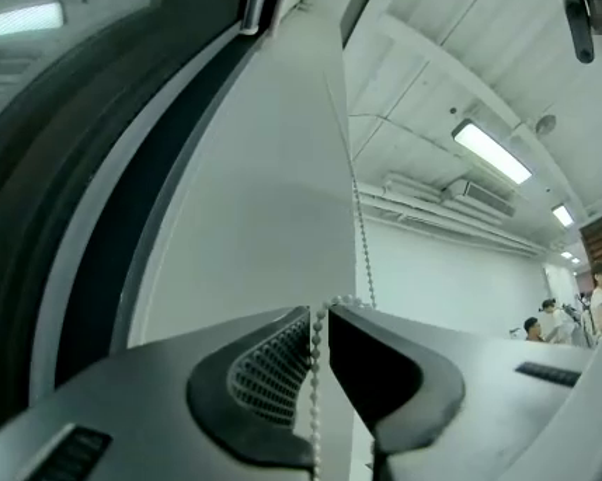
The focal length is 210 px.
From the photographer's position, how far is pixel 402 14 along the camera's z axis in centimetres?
79.8

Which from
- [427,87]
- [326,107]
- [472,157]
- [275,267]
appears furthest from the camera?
[472,157]

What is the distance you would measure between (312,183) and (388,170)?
2274 millimetres

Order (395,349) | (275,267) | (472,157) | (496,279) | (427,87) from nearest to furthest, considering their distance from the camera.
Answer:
(395,349) → (275,267) → (427,87) → (472,157) → (496,279)

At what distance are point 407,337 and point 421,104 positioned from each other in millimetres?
2050

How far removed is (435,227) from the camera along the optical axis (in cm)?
272.1

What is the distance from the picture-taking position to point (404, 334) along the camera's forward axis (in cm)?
7.4

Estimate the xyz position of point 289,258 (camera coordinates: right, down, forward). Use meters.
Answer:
(-0.014, 0.023, 0.263)

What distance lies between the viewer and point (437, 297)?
2413 mm

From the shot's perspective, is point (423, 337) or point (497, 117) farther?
point (497, 117)

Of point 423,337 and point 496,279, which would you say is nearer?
point 423,337

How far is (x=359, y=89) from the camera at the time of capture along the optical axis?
140.1cm

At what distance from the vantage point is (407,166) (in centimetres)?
210.6

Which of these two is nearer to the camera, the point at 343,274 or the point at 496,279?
the point at 343,274

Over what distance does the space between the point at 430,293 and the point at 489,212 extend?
4.757 feet

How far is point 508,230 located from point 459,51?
11.041 feet

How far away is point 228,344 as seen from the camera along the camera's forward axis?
0.244 feet

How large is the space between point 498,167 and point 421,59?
4.238ft

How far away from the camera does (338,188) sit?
0.324 m

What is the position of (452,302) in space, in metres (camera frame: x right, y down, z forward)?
(1.994, 0.904, 2.432)

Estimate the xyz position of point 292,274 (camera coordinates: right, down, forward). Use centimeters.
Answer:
(-1.0, 4.1, 25.8)

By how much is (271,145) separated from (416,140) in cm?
206.5

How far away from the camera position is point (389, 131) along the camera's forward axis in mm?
1732
